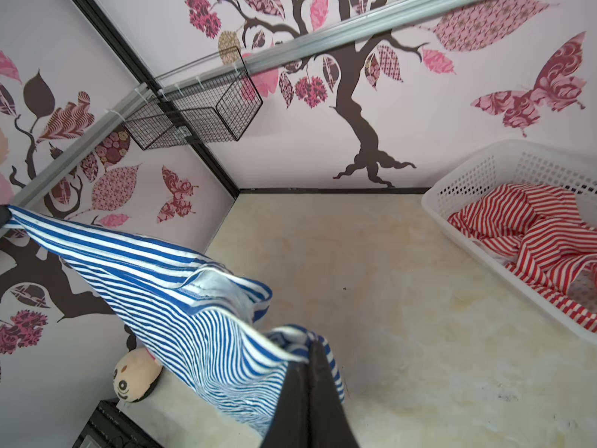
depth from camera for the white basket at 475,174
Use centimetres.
Somewhere near 57.6 cm.
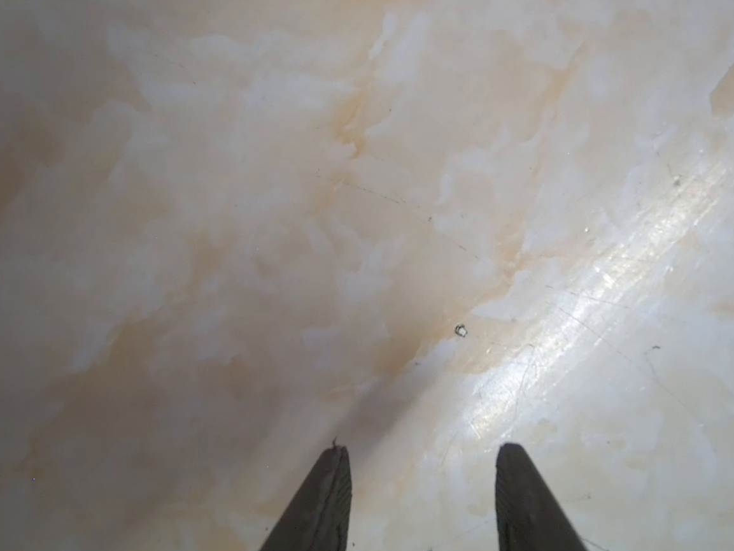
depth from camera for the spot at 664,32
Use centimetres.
Somewhere near 11.0 cm.
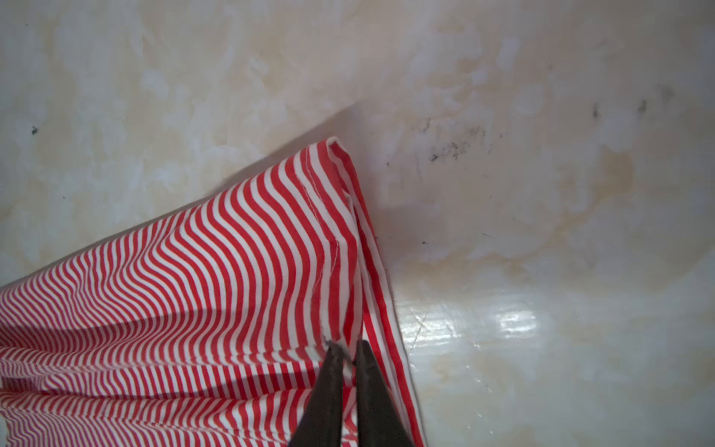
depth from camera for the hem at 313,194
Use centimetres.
Somewhere near 13.0 cm.
